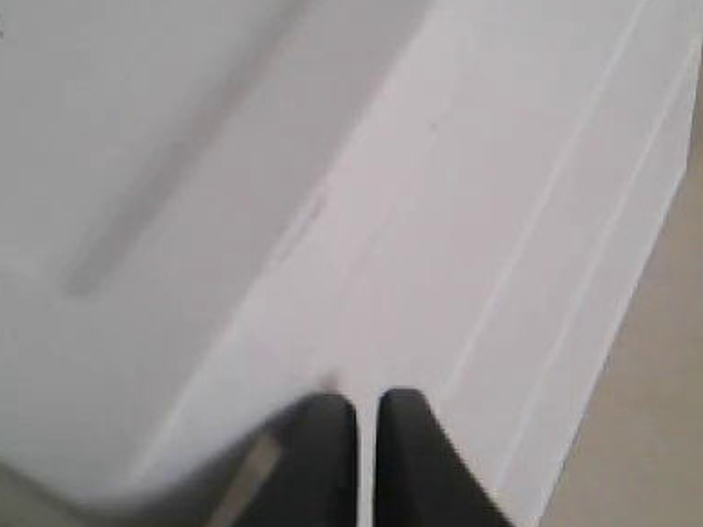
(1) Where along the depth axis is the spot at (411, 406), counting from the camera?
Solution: 112mm.
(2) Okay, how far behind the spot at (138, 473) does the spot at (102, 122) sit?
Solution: 23mm.
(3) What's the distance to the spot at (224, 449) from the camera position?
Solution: 105mm.
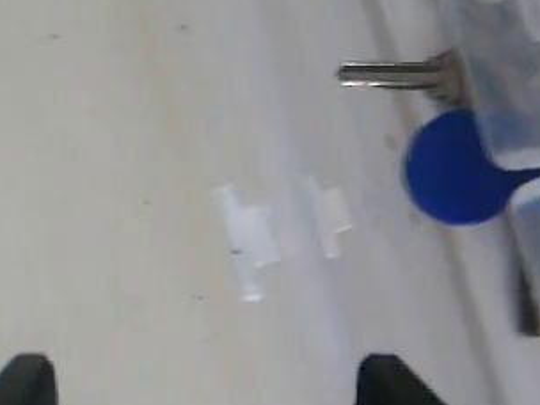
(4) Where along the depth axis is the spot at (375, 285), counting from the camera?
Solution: 334mm.
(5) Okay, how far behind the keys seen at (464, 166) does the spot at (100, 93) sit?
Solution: 65mm.
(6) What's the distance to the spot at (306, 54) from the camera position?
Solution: 333mm.
